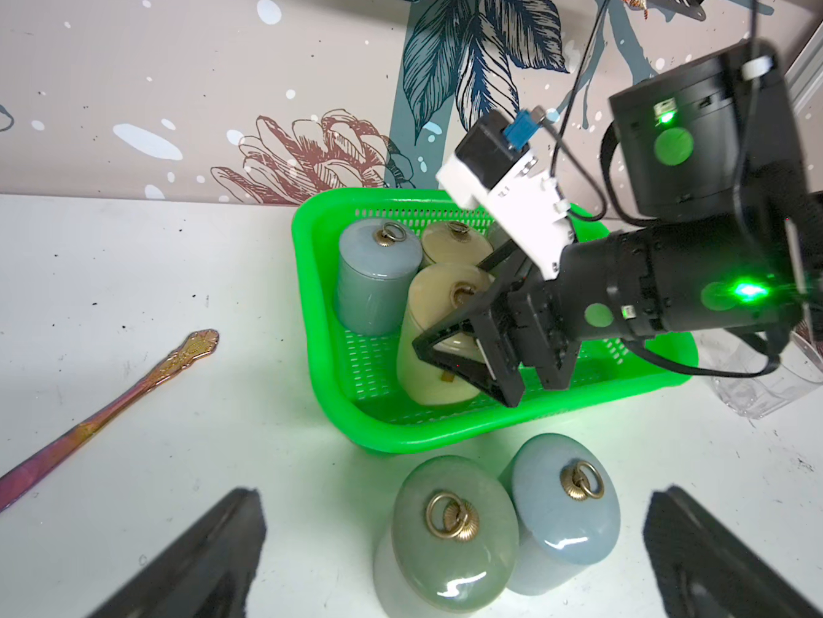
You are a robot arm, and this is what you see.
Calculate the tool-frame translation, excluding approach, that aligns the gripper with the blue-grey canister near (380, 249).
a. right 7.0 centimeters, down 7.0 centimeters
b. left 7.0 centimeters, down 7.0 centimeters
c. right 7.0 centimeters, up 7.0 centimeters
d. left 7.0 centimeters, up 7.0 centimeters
b
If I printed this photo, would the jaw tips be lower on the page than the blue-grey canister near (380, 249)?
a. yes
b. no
a
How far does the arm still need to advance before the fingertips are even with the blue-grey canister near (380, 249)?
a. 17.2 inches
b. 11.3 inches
b
